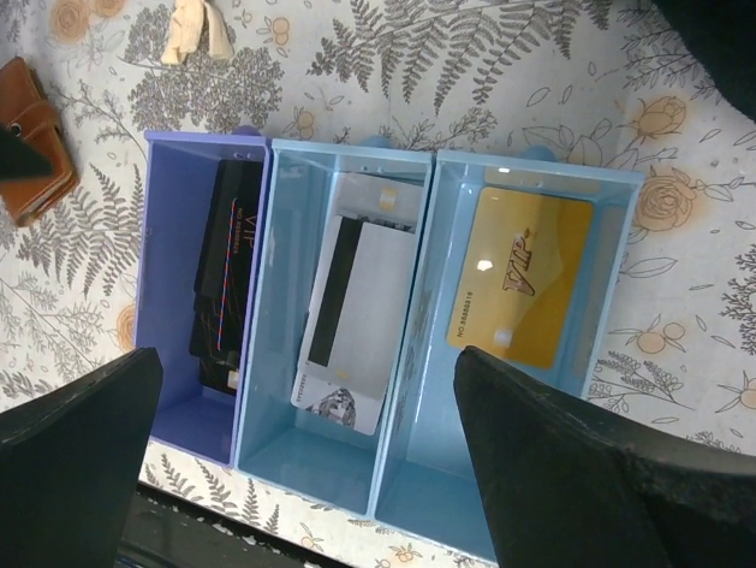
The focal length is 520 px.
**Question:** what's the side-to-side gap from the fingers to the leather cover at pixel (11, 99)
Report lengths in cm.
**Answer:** left by 22.5 centimeters

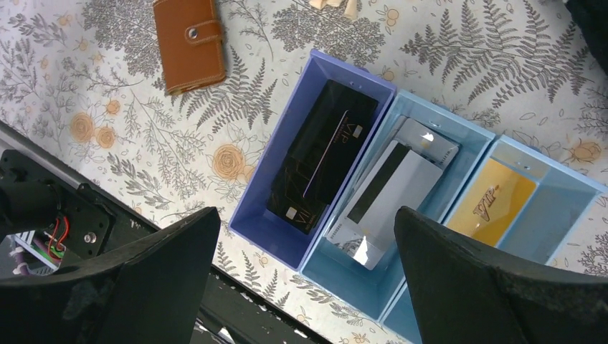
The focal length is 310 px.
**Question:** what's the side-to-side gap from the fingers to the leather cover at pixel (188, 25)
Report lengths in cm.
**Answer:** left by 13.1 centimeters

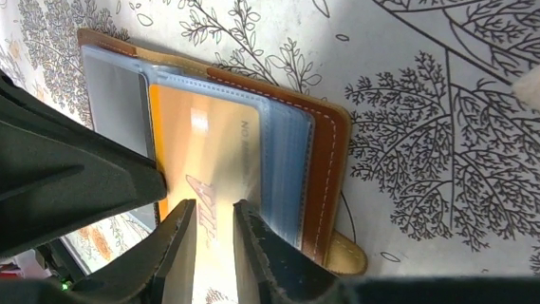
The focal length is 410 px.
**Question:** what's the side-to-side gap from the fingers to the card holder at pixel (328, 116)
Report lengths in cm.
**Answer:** right by 3.2 centimeters

